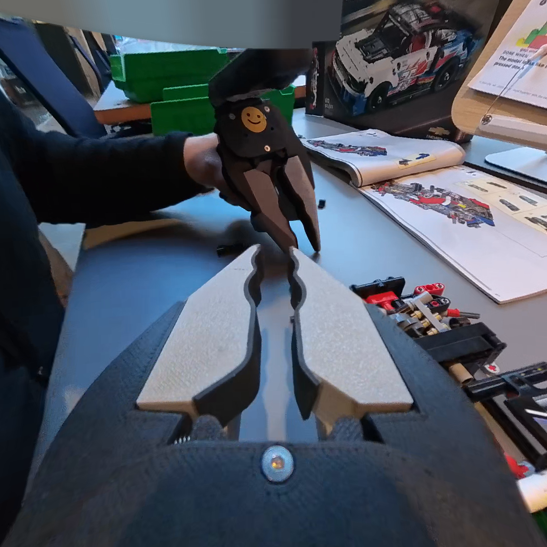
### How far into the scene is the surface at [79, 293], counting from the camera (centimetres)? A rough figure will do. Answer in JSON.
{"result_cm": 28}

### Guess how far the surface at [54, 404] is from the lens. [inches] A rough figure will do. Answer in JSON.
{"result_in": 7}

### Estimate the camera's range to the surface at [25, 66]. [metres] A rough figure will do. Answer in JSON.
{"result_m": 0.90}

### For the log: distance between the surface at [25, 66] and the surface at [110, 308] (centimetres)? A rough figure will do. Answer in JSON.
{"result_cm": 115}

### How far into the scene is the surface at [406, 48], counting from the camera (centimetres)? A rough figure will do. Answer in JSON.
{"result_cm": 52}

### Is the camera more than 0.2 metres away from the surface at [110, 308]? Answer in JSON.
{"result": true}

